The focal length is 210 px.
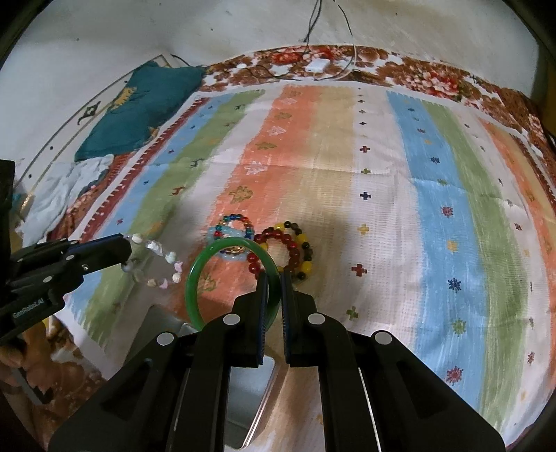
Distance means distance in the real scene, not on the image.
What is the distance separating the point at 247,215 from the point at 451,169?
381 millimetres

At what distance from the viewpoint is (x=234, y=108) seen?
0.552 metres

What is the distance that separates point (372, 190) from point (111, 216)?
537 millimetres

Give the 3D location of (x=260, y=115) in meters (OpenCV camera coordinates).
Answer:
(-0.043, -0.286, 0.491)

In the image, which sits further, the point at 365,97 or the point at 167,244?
the point at 365,97

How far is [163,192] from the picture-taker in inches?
15.23

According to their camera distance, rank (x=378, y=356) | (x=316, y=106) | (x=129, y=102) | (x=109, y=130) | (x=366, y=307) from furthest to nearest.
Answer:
(x=129, y=102)
(x=109, y=130)
(x=316, y=106)
(x=366, y=307)
(x=378, y=356)

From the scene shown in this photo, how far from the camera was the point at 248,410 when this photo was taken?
0.391 feet

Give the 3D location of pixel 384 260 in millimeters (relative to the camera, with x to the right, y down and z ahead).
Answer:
(131, 40, 236)

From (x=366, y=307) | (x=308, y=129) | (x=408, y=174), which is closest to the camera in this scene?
(x=366, y=307)

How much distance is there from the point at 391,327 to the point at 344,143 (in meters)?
0.326

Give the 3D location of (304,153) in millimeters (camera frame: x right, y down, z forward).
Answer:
(51, -136, 373)

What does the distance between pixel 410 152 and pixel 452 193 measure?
11.4cm

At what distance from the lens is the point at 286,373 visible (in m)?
0.184

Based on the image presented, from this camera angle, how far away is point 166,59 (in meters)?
0.805

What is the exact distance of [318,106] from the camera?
47.2 centimetres

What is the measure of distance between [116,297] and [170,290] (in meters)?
0.117

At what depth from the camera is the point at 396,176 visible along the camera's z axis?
30.2 cm

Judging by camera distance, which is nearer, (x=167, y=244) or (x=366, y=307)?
(x=366, y=307)

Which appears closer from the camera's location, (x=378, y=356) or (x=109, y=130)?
(x=378, y=356)

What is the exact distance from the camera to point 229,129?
0.477m

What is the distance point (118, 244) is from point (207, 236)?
0.602 ft

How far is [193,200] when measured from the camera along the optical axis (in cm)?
35.4
